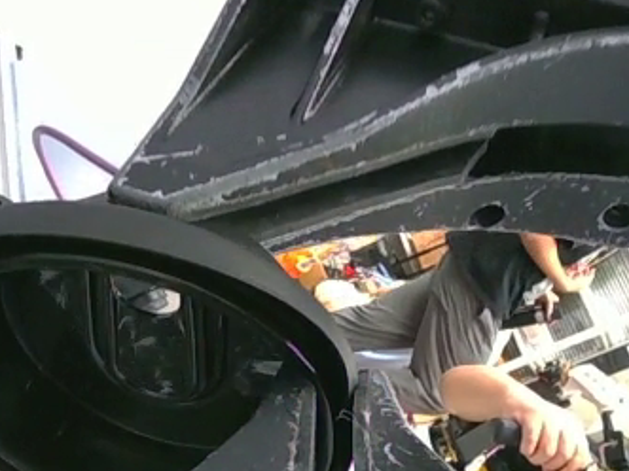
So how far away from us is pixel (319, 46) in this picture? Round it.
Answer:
6 inches
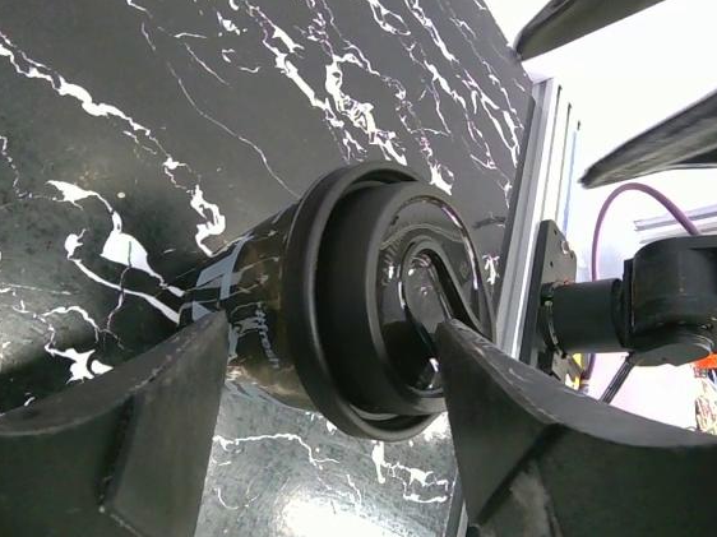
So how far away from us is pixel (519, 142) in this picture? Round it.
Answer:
20 inches
